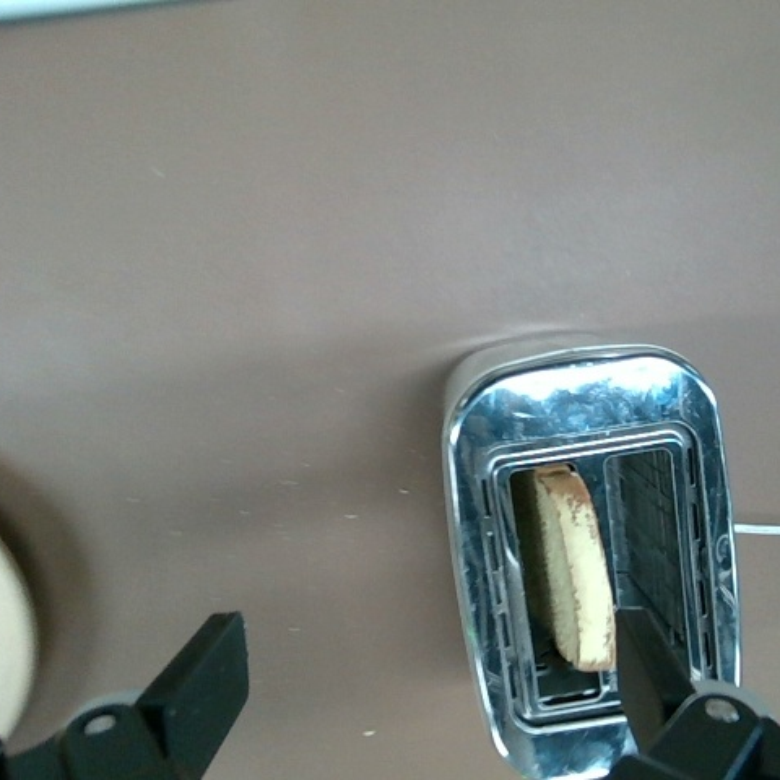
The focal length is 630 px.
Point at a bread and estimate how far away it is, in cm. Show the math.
Pixel: (572, 561)
Edge pixels: (547, 465), (581, 670)
Size in the image = √((581 − 547)² + (670 − 465)²) = 208 px
Physical size ≈ 11.1 cm
Depth = focal length × physical size / size in the image = 630 × 11.1 / 208 = 33.6 cm
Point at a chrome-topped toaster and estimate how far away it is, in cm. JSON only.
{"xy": [582, 400], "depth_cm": 33.2}
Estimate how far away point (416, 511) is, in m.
0.523
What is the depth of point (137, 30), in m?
0.466
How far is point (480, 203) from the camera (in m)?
0.494
